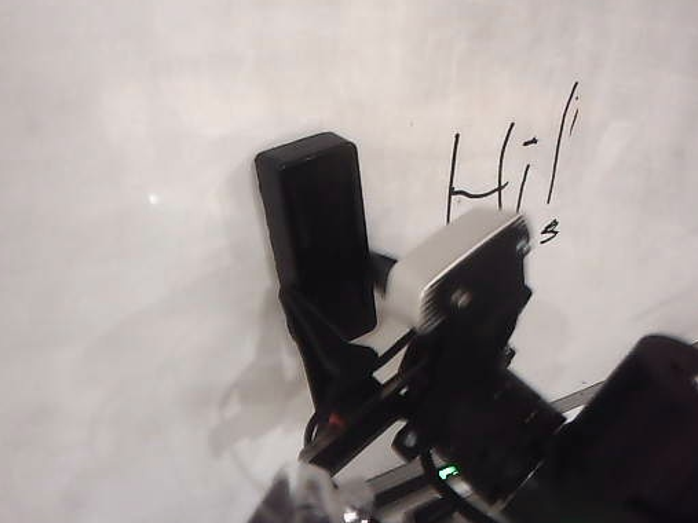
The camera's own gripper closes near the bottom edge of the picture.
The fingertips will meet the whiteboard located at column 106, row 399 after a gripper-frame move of 12.7 centimetres left, 15.9 centimetres down and 19.5 centimetres forward.
